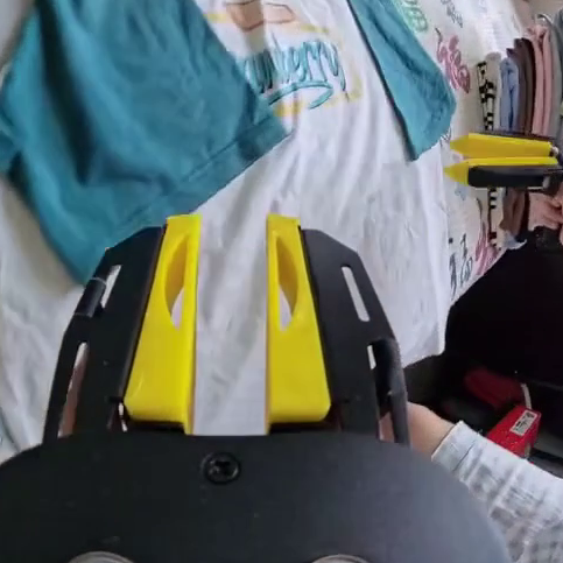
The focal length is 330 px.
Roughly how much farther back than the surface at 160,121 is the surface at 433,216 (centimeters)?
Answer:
~19.5 centimetres
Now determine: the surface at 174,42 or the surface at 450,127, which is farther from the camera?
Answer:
The surface at 450,127
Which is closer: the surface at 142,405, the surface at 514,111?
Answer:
The surface at 142,405
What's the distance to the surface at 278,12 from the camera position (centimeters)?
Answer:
~22.1 centimetres
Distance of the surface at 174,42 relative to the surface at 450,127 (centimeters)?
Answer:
~40.9 centimetres
